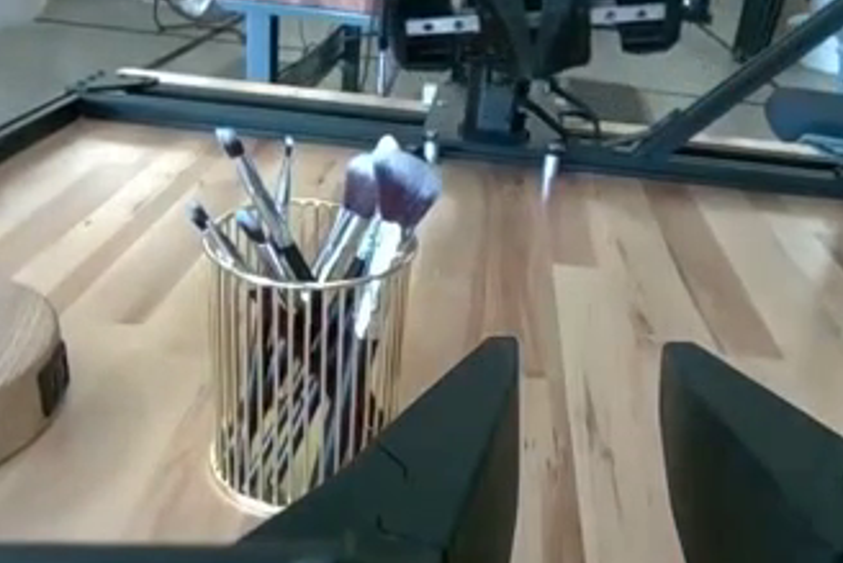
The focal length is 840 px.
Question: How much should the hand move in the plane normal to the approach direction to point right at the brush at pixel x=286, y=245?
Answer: 99 mm left, 49 mm down

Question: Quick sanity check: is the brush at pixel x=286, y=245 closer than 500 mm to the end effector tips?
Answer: Yes

